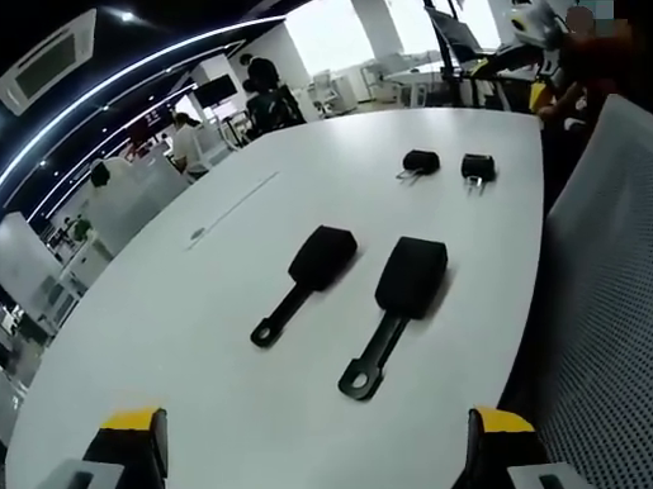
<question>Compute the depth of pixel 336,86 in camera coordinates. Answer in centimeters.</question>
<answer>approximately 401.6 centimeters</answer>
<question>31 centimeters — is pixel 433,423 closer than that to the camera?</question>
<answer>yes</answer>
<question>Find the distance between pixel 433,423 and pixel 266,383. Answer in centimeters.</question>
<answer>approximately 14.8 centimeters</answer>
